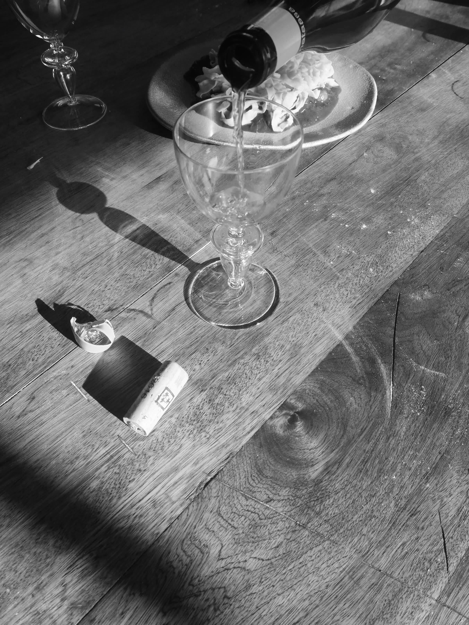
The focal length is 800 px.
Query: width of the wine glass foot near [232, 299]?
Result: Roughly 6.2 cm
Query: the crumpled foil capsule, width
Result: Roughly 2.7 cm
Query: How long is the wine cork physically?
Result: Roughly 4.6 cm
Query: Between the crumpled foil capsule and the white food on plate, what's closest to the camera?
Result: The crumpled foil capsule
